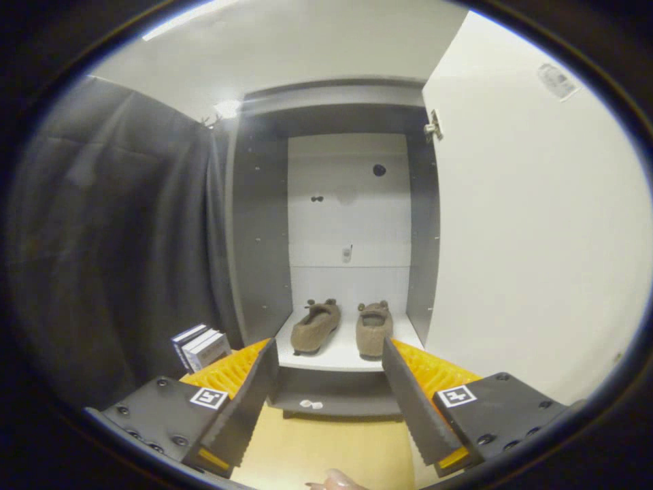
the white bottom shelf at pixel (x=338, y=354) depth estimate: 39.7 centimeters.
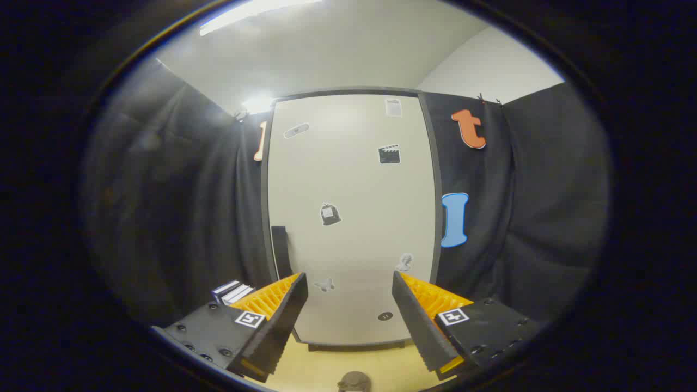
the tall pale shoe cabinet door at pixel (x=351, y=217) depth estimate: 33.1 centimeters.
